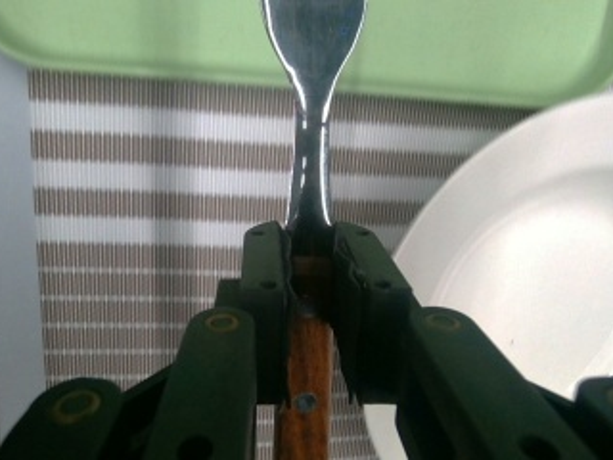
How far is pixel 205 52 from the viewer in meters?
0.161

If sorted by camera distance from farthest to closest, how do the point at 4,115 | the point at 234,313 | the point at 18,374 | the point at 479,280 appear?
the point at 479,280
the point at 18,374
the point at 4,115
the point at 234,313

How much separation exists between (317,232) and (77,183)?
4.59 inches

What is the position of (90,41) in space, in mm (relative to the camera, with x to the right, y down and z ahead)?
(-82, -72, 151)

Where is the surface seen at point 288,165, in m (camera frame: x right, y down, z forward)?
(-0.008, -0.028, 0.182)

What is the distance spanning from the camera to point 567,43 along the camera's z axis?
0.640ft

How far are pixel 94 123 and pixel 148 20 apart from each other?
45mm

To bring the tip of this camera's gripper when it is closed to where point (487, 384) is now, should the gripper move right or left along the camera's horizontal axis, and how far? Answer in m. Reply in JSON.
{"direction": "right", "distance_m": 0.026}

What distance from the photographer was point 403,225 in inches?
7.88

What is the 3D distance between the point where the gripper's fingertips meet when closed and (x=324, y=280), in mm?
18

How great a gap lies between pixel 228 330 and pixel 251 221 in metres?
0.117

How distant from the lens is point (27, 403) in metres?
0.176

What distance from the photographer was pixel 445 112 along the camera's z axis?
0.193 m

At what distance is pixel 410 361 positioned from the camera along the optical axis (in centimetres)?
7.2

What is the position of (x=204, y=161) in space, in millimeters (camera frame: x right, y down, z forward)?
(-43, -29, 172)

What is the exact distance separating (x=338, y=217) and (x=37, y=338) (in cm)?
14.3

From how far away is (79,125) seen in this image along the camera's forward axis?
0.517ft

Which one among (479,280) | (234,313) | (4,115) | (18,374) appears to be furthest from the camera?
(479,280)

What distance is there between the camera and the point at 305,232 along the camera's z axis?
98 mm

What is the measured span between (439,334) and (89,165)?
149 millimetres

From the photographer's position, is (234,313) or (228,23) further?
(228,23)

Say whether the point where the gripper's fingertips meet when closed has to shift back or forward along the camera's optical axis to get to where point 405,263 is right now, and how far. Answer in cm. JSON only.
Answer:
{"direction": "forward", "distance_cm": 5.4}

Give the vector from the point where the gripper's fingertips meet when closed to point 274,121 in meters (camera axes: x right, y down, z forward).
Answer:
(-0.012, -0.052, 0.064)

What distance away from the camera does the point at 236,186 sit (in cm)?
17.7

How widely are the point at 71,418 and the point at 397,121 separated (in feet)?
0.563

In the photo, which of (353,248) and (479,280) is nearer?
(353,248)
